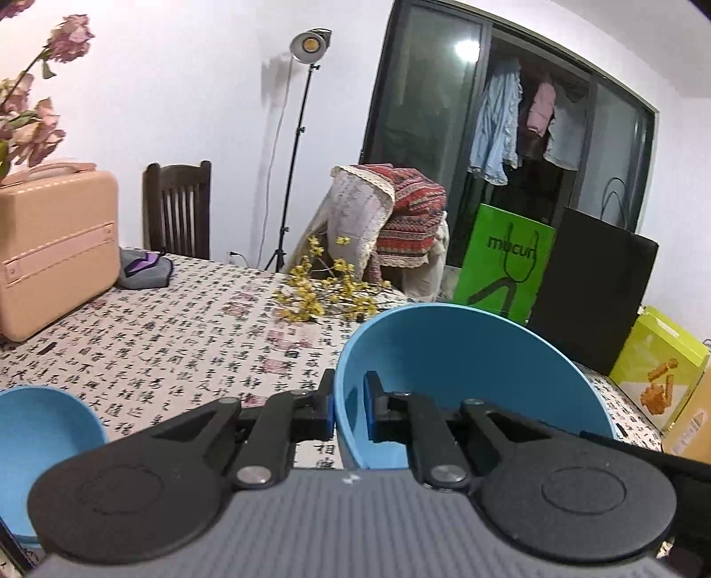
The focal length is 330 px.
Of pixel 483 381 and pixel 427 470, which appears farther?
pixel 483 381

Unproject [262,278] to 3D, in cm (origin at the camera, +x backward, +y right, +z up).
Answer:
(-79.2, -22.1, 4.2)

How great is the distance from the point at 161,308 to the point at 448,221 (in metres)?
2.100

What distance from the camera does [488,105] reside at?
7.935 ft

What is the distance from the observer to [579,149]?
2411mm

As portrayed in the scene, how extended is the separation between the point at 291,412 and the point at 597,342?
0.818 metres

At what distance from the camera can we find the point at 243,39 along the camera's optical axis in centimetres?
114.1

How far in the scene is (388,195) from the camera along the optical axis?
1.165 m

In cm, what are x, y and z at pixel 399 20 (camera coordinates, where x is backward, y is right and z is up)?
(-167.9, 31.5, 187.9)

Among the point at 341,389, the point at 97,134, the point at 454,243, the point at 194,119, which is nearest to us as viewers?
the point at 341,389

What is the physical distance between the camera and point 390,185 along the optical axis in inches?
46.81

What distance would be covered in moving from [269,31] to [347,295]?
167.1 cm

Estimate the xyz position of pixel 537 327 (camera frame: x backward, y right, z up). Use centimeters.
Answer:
(-73.5, 45.8, -7.8)

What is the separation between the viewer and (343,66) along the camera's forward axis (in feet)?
5.613

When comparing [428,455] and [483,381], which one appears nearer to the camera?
[428,455]

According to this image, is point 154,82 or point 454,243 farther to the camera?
point 454,243

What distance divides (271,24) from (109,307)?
1747mm

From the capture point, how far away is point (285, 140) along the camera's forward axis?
1.759 meters

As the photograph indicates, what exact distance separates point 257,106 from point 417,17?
1303mm

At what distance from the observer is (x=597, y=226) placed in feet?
1.977

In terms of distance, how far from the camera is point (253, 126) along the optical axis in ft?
5.431

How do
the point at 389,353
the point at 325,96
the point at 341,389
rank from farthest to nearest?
1. the point at 325,96
2. the point at 389,353
3. the point at 341,389

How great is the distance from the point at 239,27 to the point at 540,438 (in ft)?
5.508
